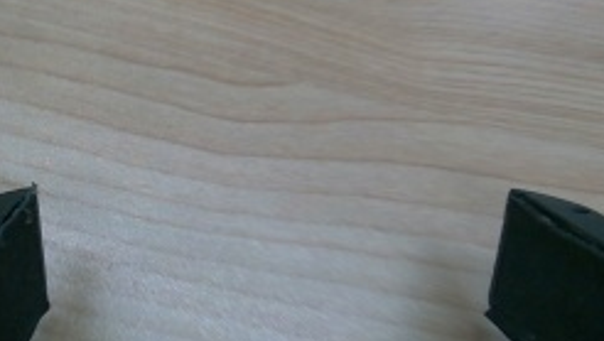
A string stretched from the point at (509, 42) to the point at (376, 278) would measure 0.071 metres.
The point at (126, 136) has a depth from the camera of 0.117 metres.
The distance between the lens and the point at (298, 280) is 0.109 metres.
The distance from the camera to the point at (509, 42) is 0.142 metres.
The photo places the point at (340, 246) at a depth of 0.113 metres.
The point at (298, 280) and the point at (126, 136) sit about 0.050 metres from each other.
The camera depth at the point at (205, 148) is 0.118 metres.
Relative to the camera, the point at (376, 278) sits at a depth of 0.111 metres.
